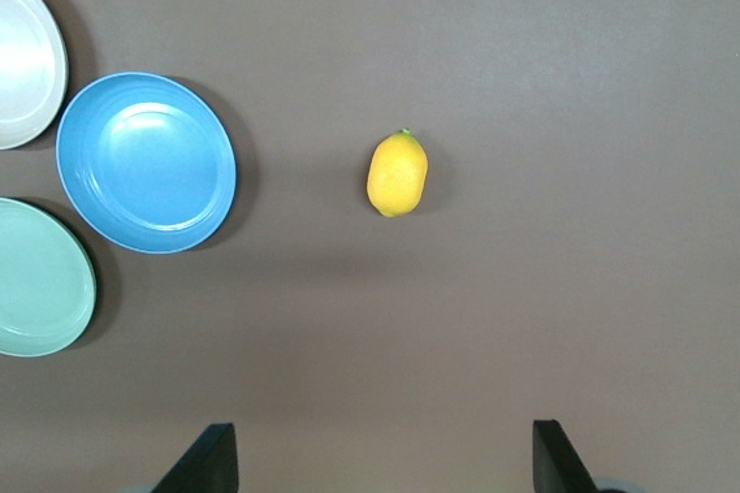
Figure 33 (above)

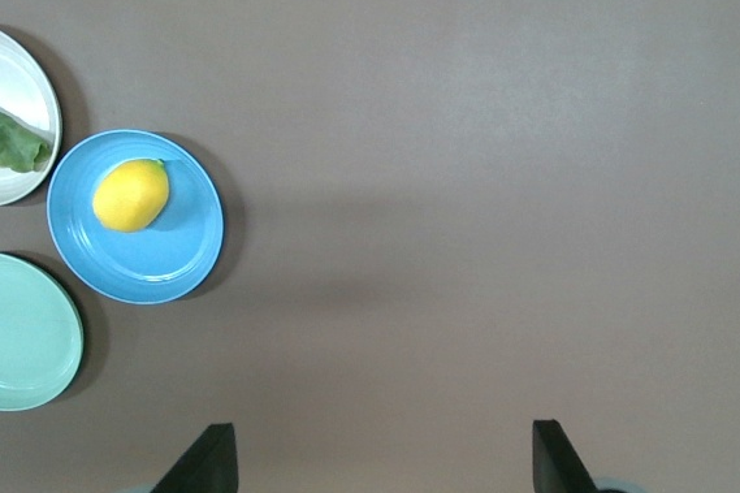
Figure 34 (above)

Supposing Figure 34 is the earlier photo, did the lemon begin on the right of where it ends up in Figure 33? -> no
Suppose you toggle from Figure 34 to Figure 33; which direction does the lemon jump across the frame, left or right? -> right
